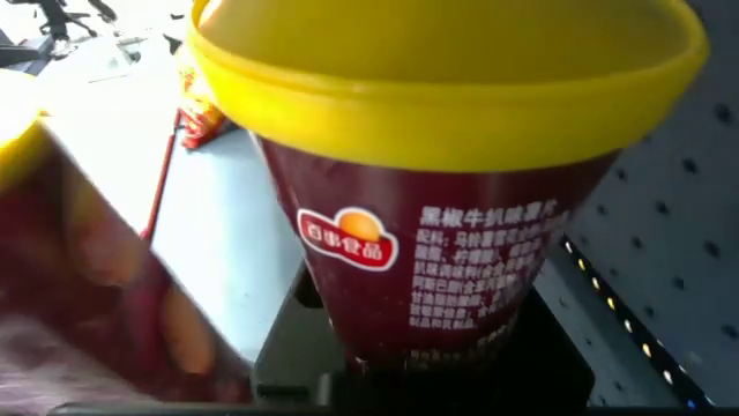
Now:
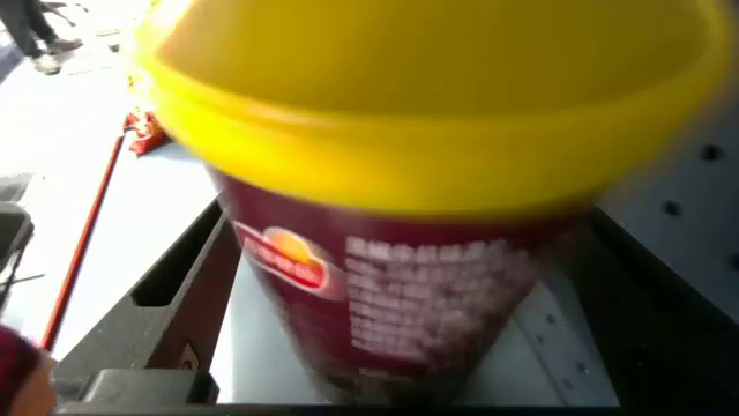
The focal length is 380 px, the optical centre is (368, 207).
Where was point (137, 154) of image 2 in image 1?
[189, 149]
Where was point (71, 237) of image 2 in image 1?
[140, 219]
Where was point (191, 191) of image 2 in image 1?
[239, 182]
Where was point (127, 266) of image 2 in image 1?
[192, 242]
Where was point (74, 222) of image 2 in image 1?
[141, 207]
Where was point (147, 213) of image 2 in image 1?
[203, 199]
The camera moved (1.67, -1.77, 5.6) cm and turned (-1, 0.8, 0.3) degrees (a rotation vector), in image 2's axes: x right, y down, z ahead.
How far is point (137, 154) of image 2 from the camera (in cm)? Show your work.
In image 1: (189, 149)
Lens distortion: small
Corrected for the turn = (189, 149) rotated by (1, -0.8, -0.3) degrees = (182, 143)
Parallax in x = 182 - 137 = 45 px
Pixels from centre = 182 - 368 = -186 px
Depth = (focal length * move right - pixels from centre * move ahead) / parallax = (380 * 1.67 - (-186) * 5.6) / 45 = (634.6 - (-1041.6)) / 45 = 1676.2 / 45 = 37.2 cm
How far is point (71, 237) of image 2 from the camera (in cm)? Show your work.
In image 1: (140, 219)
Lens distortion: small
Corrected for the turn = (140, 219) rotated by (1, -0.8, -0.3) degrees = (133, 214)
Parallax in x = 133 - 71 = 62 px
Pixels from centre = 133 - 368 = -235 px
Depth = (focal length * move right - pixels from centre * move ahead) / parallax = (380 * 1.67 - (-235) * 5.6) / 62 = (634.6 - (-1316)) / 62 = 1950.6 / 62 = 31.5 cm
